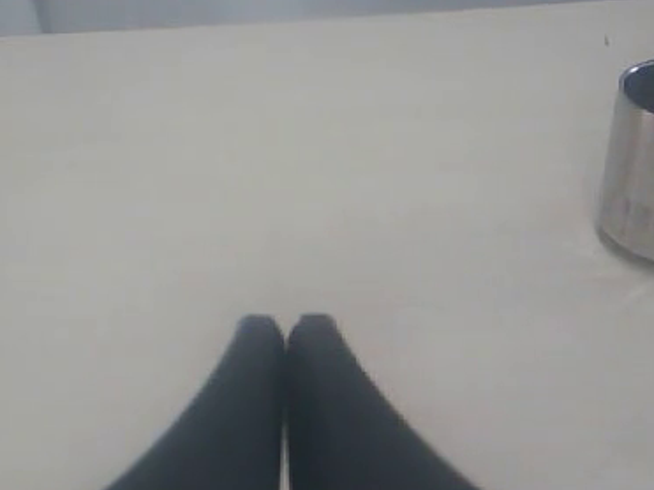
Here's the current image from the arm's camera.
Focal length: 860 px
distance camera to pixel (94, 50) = 0.652 meters
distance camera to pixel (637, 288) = 0.410 meters
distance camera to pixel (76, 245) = 0.453 meters
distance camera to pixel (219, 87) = 0.594 meters
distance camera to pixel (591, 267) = 0.423 meters
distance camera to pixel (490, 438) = 0.346 meters
